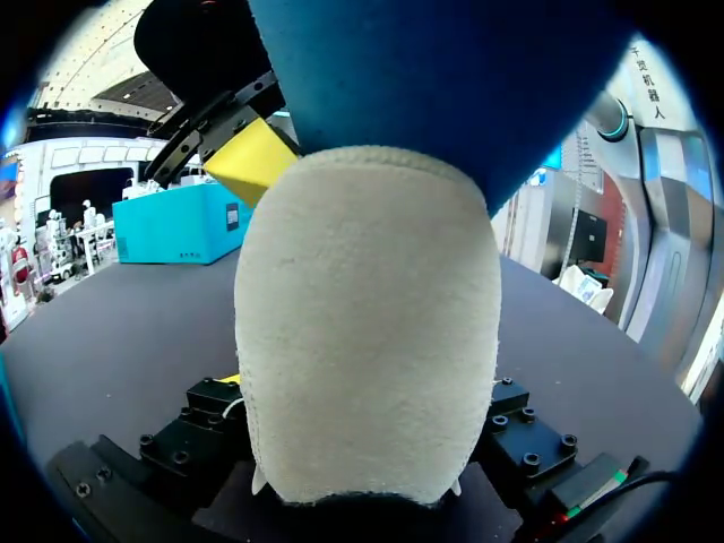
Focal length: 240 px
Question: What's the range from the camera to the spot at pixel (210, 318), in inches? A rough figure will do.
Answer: 8 in.

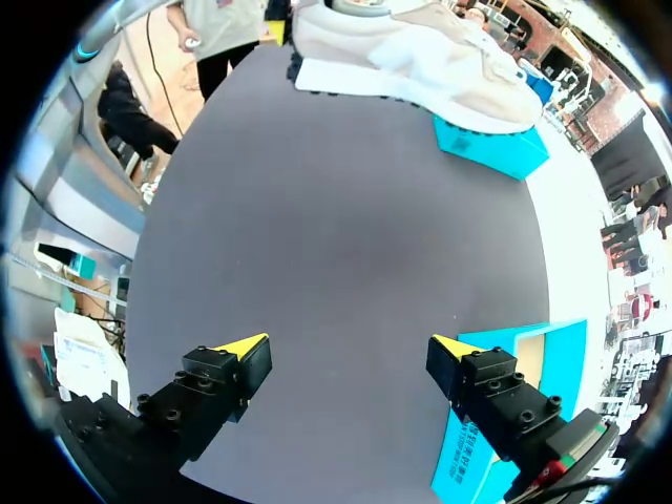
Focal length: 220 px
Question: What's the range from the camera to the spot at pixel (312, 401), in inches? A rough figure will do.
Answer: 11 in.

